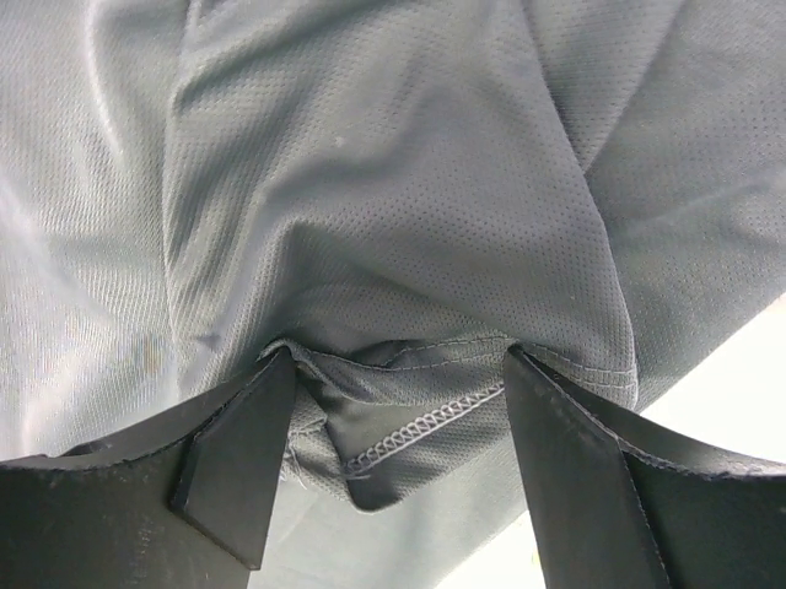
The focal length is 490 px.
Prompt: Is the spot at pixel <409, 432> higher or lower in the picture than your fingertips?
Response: lower

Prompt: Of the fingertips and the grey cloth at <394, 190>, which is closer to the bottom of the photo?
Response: the fingertips

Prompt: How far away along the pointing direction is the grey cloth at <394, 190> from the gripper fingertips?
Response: 7 mm

